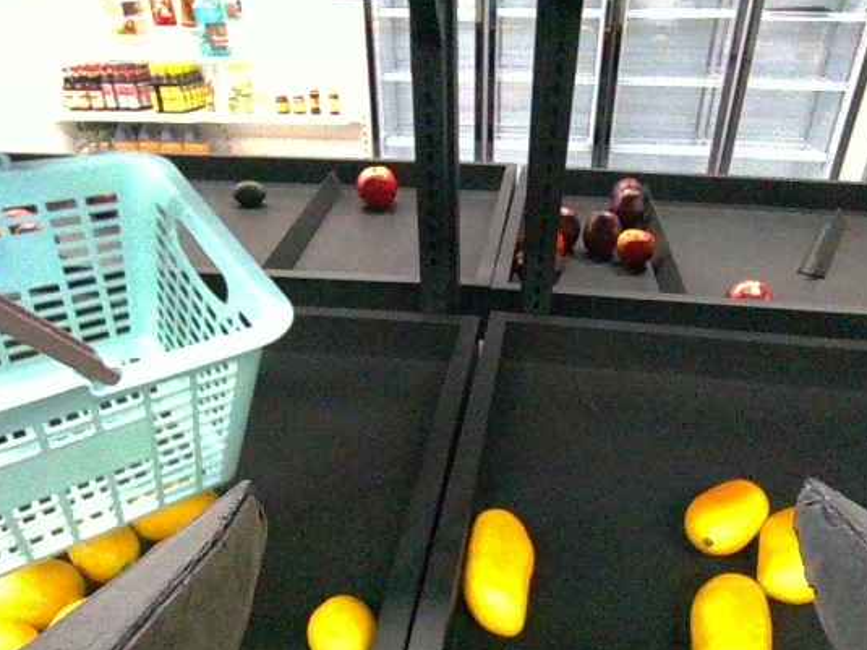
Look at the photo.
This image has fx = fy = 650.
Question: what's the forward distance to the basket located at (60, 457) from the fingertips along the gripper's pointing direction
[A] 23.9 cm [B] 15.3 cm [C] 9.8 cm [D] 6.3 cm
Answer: [A]

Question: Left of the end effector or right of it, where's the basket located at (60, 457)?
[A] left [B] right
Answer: [A]

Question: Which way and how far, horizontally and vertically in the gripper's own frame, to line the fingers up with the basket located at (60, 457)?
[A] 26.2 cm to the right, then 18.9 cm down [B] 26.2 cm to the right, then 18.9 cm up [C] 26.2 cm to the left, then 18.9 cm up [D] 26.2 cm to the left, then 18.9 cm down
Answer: [D]

